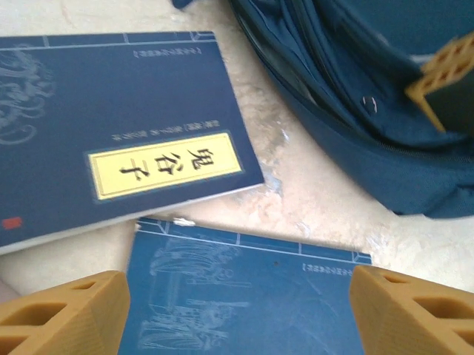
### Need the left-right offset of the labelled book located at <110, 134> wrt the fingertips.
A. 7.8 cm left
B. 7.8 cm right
A

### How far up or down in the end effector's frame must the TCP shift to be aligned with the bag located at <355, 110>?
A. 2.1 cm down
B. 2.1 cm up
B

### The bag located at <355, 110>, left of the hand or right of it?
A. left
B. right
B

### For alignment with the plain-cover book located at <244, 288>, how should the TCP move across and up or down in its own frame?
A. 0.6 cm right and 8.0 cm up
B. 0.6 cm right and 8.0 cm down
B

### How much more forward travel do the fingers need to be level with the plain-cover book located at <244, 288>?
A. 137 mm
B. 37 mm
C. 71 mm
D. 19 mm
C

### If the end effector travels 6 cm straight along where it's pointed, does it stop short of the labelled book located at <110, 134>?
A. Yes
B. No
A

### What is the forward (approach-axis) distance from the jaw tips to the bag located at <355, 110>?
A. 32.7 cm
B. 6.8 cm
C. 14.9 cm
C

